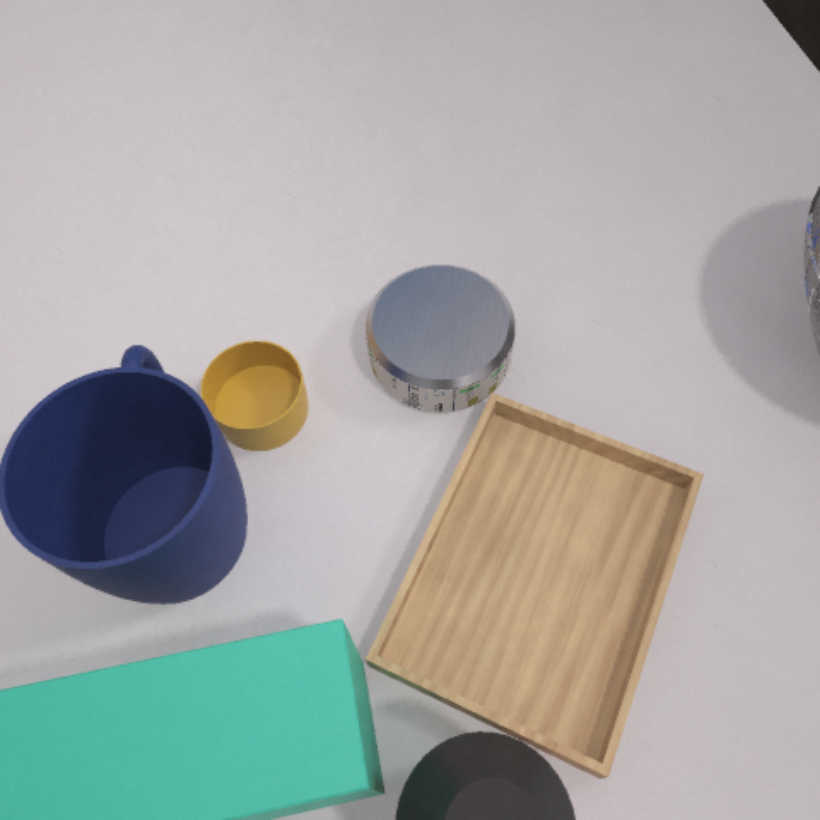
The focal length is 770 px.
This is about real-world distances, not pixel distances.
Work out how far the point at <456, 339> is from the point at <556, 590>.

~14 centimeters

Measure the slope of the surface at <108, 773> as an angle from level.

~0 degrees

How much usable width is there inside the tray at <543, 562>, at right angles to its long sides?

~11 centimeters

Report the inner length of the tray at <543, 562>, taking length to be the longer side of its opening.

~15 centimeters

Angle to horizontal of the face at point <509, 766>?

~54 degrees

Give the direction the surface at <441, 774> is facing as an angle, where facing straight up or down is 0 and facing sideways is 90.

~54 degrees

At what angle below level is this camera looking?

~62 degrees

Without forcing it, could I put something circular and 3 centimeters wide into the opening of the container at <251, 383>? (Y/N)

Y

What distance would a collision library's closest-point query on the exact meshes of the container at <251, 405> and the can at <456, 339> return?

~4 centimeters

